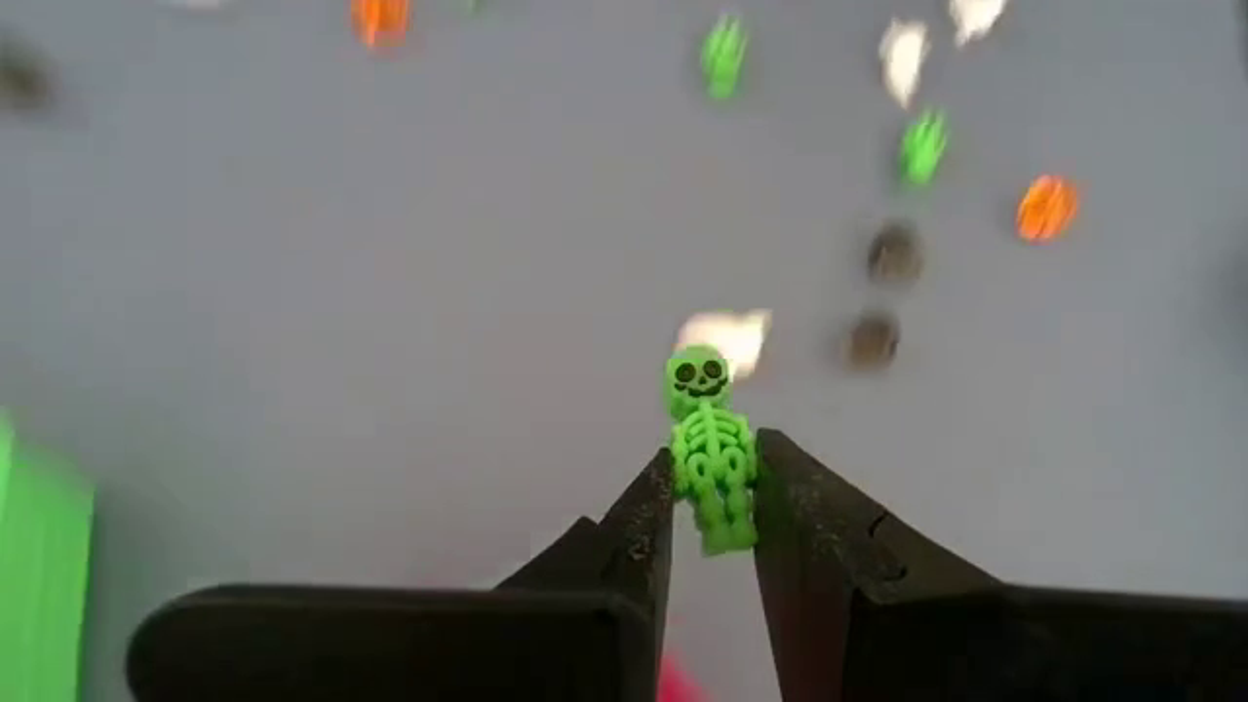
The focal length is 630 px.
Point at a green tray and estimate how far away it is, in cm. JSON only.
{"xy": [45, 494], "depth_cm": 17.4}
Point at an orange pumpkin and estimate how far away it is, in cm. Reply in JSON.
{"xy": [1050, 201], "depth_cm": 28.9}
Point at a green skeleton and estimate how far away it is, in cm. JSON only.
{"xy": [712, 437], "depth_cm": 10.3}
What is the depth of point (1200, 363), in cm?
28.9
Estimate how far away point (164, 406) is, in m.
0.218
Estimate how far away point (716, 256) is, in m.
0.268
